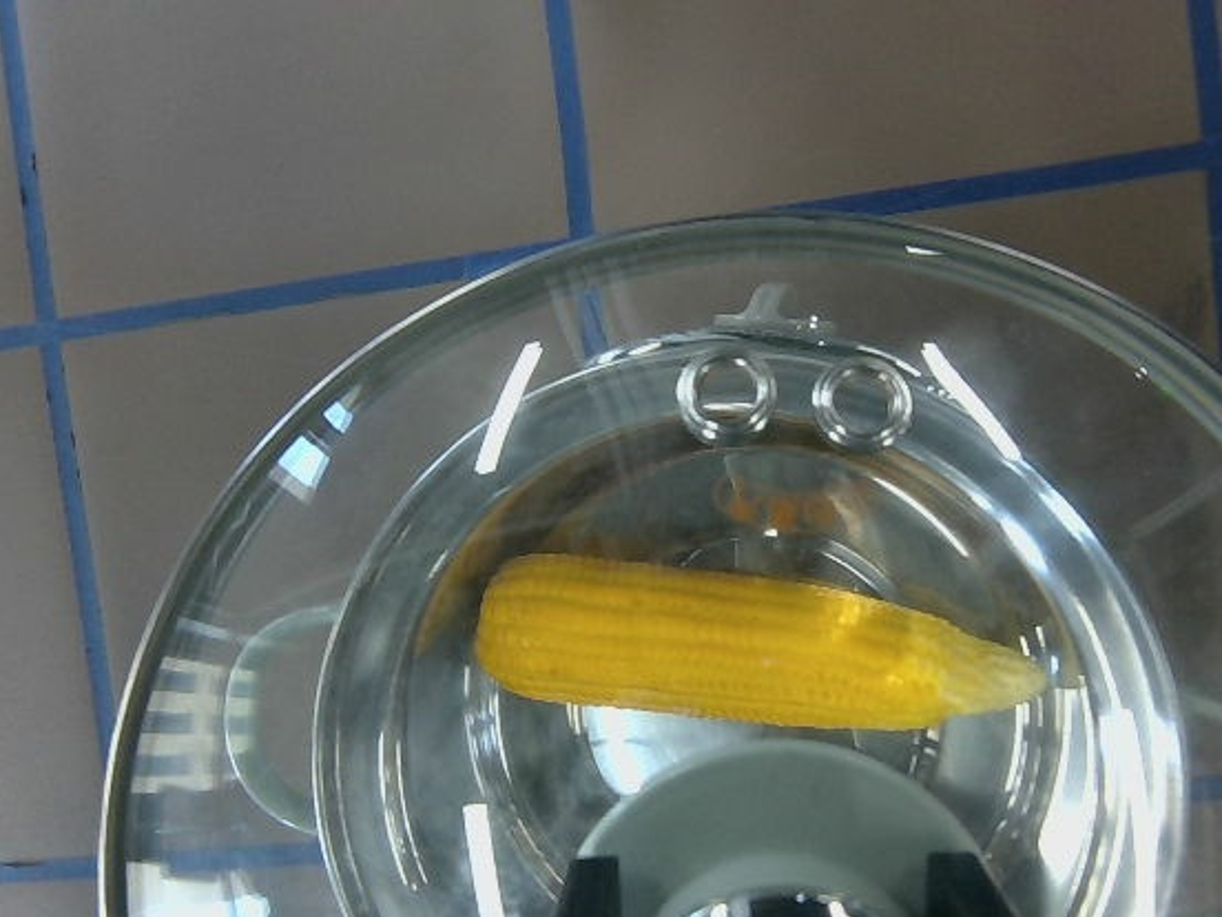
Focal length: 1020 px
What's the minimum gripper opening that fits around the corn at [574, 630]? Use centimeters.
about 3.5 cm
